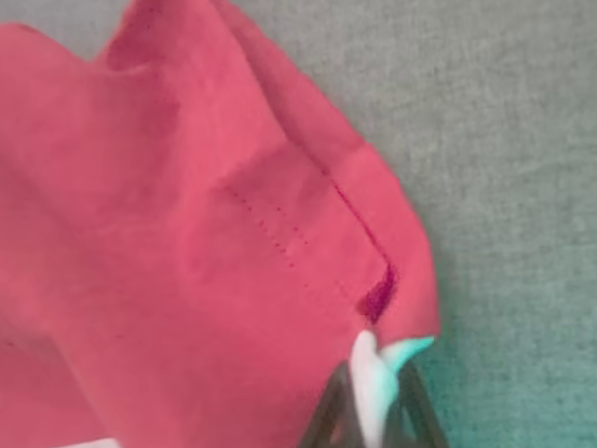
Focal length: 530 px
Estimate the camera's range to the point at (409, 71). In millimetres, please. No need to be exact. 134 mm
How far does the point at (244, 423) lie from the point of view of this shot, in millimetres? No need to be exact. 103 mm
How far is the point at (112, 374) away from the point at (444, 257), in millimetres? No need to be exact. 74 mm
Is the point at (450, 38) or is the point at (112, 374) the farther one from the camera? the point at (450, 38)
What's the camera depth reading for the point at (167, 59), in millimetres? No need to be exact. 155 mm
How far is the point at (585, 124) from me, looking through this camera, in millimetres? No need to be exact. 109 mm
